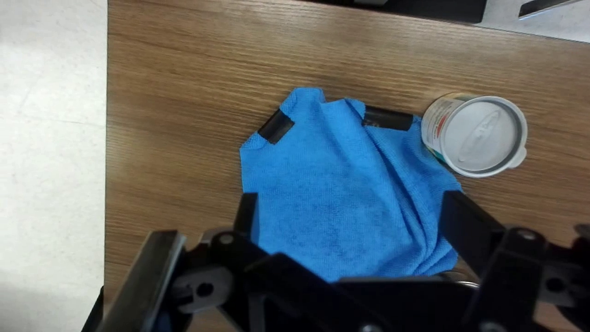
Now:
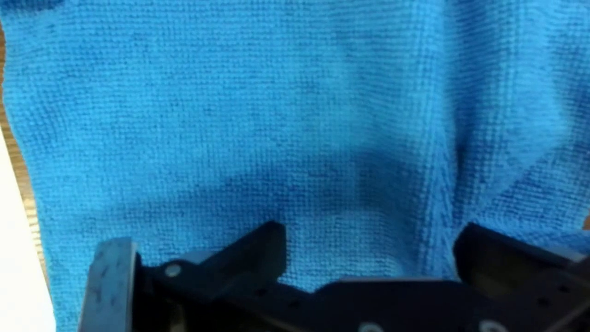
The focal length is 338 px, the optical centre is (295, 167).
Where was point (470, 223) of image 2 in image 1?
on the gripper
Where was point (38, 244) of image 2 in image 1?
[105, 182]
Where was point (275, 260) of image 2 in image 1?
on the gripper
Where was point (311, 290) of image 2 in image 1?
on the gripper
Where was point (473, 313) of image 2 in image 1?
on the gripper
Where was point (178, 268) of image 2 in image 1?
on the gripper
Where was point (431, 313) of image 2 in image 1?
on the gripper
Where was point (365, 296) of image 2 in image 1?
on the gripper
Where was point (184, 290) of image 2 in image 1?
on the gripper
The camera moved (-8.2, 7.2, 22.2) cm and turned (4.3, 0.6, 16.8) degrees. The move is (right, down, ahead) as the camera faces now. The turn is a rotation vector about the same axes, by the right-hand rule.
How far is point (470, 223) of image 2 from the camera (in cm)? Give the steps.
Match in image 1: it moves with the camera, so can't triangulate
Depth ≈ 13.5 cm
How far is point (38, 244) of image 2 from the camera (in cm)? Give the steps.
Match in image 1: (105, 182)
Lens distortion: small
Without the rotation = (105, 182) rotated by (-4.3, -0.6, -16.8) degrees = (114, 263)
Parallax in x = 114 - 38 = 76 px
Pixels from centre = 114 - 295 = -181 px
Depth = (focal length × move right - pixels from centre × move ahead) / parallax = (338 × (-8.2) - (-181) × 22.2) / 76 = (-2771.6 - (-4018.2)) / 76 = 1246.6 / 76 = 16.4 cm
